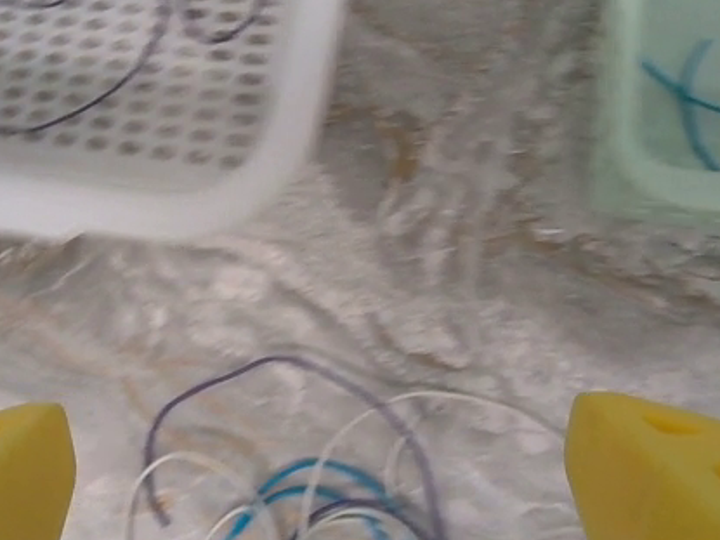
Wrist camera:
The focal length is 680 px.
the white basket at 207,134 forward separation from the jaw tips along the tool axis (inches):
8.0
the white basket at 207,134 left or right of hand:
left
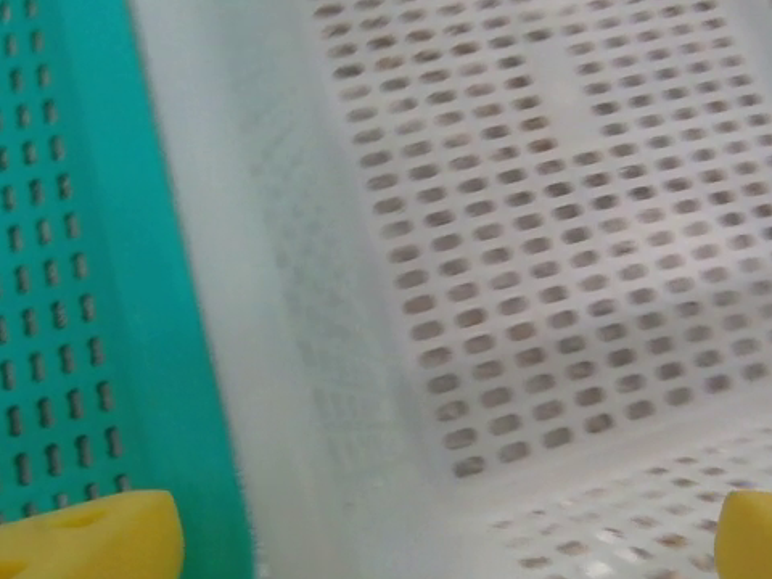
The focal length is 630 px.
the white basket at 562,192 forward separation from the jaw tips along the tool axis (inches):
6.5
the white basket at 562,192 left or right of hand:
right
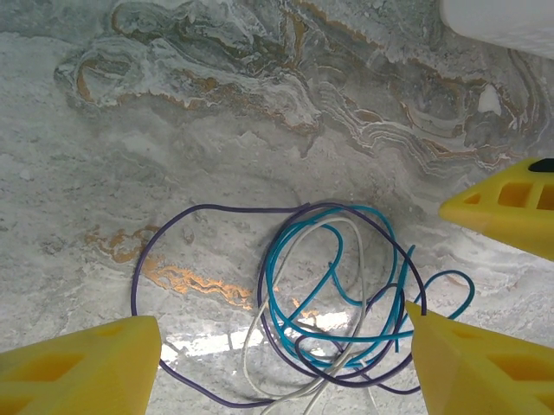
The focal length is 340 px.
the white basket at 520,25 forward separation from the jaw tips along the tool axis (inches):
4.1
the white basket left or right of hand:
right
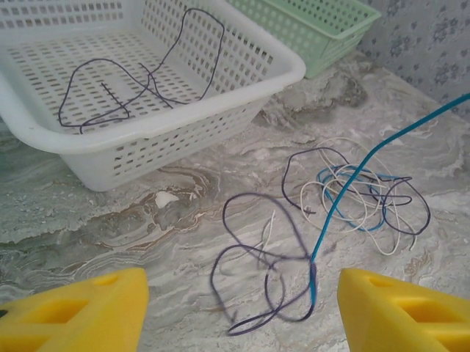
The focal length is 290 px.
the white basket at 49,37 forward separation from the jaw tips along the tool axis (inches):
14.0
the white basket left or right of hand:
left
